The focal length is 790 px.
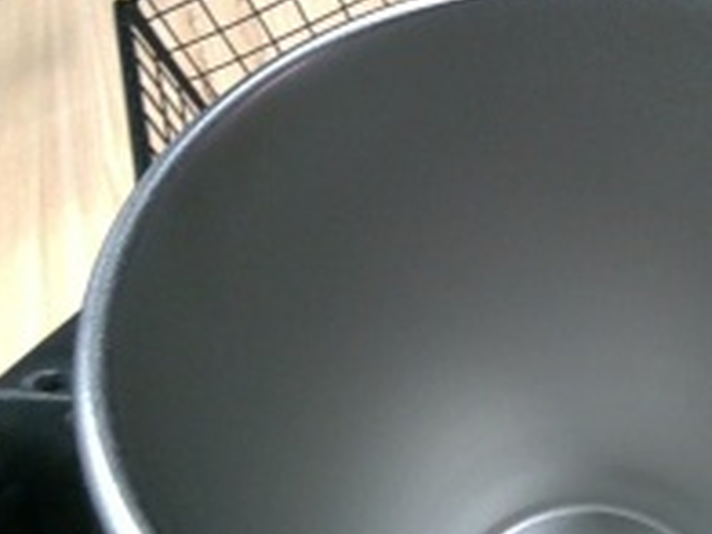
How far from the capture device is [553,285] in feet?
0.344

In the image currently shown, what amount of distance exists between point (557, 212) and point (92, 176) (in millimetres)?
267

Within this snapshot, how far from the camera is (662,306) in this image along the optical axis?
0.101 metres

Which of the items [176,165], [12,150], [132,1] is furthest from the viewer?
[12,150]

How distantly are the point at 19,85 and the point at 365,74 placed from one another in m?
0.346

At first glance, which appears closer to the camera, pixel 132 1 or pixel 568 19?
pixel 568 19

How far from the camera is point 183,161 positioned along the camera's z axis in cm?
7.4

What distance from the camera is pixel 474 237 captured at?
0.329ft

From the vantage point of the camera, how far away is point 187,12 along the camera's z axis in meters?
0.379

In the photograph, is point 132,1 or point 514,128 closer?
point 514,128

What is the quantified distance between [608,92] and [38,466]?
67 mm

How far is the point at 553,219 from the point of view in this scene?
9.9cm

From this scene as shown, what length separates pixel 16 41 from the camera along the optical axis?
413 millimetres

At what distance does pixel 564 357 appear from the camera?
0.112 metres

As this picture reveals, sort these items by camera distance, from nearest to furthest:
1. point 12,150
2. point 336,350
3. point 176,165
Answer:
point 176,165
point 336,350
point 12,150

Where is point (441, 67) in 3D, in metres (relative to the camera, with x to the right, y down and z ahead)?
(0.010, -0.022, 0.086)

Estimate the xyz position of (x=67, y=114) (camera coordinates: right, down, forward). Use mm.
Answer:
(-122, -66, 361)

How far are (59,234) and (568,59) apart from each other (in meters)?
0.267

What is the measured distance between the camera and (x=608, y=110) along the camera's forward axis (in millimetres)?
88

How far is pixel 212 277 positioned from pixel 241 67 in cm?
27.4

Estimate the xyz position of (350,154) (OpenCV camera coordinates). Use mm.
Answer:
(0, -12, 88)

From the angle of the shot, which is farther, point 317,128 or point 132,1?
point 132,1
